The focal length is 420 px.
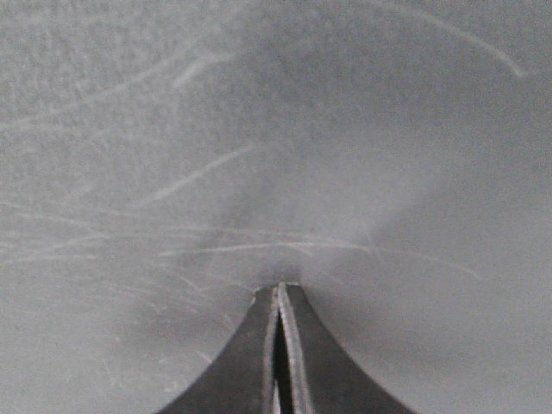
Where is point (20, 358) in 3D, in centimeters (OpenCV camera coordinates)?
(-7.8, 4.8, 12.8)

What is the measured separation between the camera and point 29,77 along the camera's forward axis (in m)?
0.08

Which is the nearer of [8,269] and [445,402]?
[8,269]

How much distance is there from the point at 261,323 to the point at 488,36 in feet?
0.23

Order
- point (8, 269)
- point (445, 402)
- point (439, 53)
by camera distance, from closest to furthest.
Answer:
point (439, 53), point (8, 269), point (445, 402)

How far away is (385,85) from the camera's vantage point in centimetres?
8.0

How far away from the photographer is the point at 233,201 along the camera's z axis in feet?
0.31

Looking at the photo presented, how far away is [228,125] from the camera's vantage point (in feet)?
0.28

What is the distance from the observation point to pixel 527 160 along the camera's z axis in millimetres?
90

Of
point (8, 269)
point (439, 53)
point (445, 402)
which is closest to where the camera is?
point (439, 53)

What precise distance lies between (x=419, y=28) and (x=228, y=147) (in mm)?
42

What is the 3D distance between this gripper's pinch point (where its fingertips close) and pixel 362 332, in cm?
2.6

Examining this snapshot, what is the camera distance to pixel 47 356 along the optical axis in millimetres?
127

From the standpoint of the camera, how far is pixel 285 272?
10.9 cm

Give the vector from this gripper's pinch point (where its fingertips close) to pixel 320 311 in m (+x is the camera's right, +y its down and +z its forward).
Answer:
(0.011, 0.000, 0.002)

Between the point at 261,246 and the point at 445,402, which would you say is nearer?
the point at 261,246

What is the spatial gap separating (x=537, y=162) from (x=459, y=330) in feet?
0.19

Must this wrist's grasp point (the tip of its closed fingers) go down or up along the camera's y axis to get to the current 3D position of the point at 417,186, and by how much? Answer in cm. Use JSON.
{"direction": "up", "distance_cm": 3.4}

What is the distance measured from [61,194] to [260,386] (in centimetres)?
6.0

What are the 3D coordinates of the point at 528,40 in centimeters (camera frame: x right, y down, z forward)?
(4.4, -2.8, 7.5)

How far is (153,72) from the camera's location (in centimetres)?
7.8

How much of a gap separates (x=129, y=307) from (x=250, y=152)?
5.9 centimetres

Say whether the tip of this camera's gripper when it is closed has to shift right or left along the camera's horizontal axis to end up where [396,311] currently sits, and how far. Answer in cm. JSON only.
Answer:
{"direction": "right", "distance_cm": 3.2}

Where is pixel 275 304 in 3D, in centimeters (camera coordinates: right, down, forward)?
(-0.1, 2.5, 10.0)

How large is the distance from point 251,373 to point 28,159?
2.47 inches

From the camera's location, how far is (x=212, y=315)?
118 millimetres
